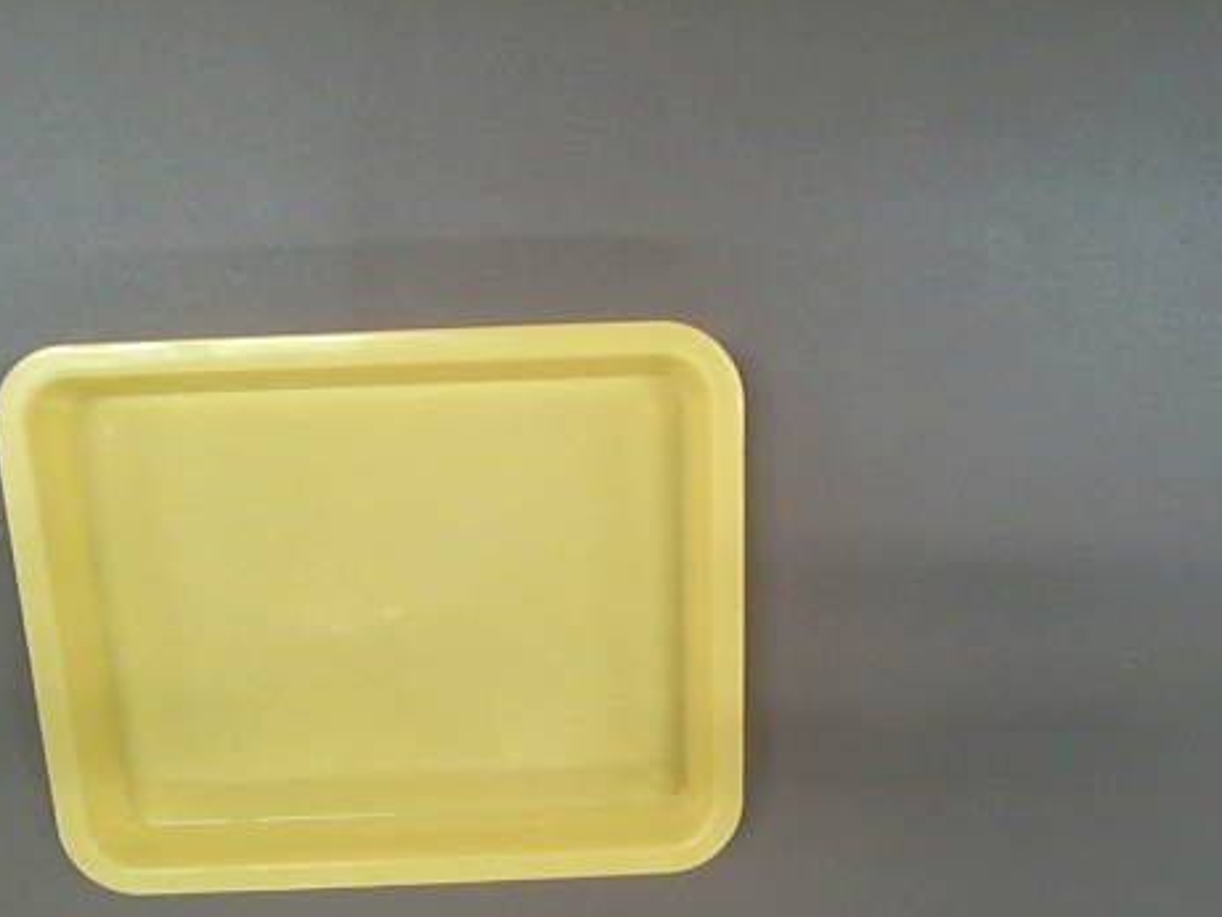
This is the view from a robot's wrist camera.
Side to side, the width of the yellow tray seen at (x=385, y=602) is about 331 mm.
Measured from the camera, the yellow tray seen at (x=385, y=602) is 504 mm away.
